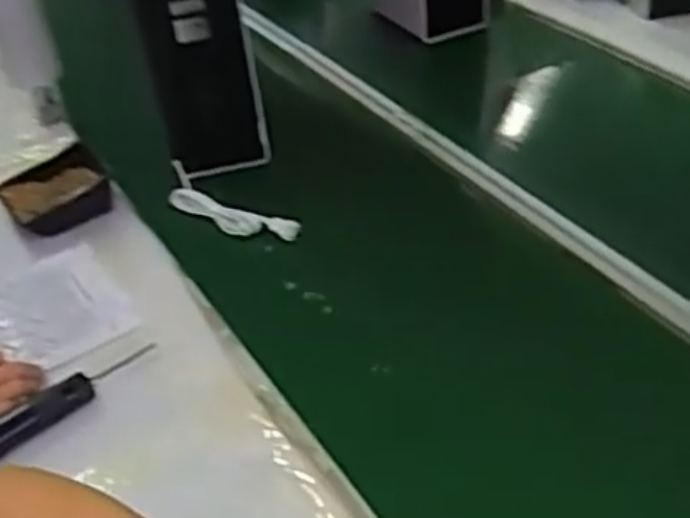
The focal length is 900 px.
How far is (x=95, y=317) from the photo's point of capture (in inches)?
42.73

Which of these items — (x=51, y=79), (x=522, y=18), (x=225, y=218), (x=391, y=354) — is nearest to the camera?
(x=391, y=354)

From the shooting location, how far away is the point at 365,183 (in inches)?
50.56

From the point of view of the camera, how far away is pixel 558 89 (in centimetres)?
174.0

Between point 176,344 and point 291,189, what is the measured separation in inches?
15.43

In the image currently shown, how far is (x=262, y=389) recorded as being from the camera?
0.96 m

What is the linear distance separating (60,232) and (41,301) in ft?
0.48

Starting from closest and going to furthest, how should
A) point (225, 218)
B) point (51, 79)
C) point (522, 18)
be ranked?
point (225, 218) → point (51, 79) → point (522, 18)

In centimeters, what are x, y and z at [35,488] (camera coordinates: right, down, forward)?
(-14.5, 10.8, 43.3)

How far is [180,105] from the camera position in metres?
1.39

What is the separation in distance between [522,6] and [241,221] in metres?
0.88

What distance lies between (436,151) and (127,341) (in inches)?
21.81

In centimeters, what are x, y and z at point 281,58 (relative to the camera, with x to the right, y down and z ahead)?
(-11.6, -36.8, 166.8)

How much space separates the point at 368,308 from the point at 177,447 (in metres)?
0.28

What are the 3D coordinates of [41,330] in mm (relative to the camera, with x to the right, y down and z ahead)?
(-357, 84, 1091)

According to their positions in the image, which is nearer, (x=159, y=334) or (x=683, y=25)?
(x=159, y=334)

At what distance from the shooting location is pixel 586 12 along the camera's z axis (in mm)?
1732

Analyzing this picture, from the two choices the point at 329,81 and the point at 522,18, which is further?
the point at 522,18

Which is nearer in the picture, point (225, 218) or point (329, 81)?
point (225, 218)

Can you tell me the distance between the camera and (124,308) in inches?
42.98

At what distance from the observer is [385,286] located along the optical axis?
3.502 feet

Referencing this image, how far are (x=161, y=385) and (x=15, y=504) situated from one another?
56.2 centimetres

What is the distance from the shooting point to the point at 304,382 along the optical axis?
1.01 meters
